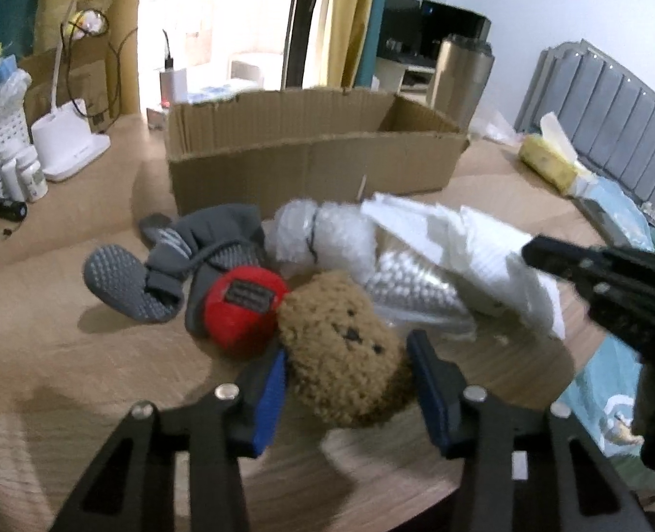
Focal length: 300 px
brown teddy (x, y): column 346, row 352
